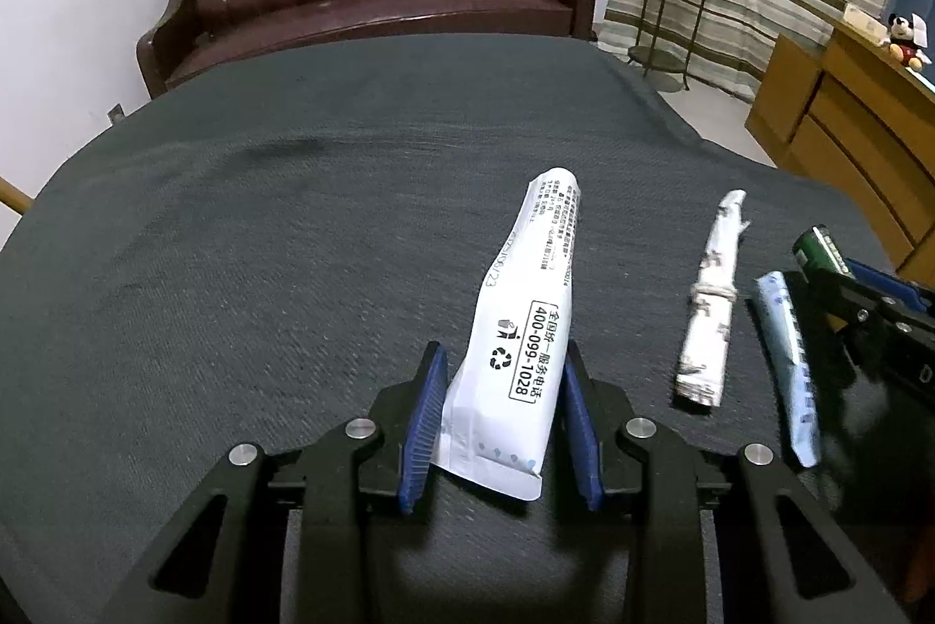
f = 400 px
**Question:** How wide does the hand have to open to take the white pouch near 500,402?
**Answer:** about 2.7 centimetres

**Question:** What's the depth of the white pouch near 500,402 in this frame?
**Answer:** about 10.1 centimetres

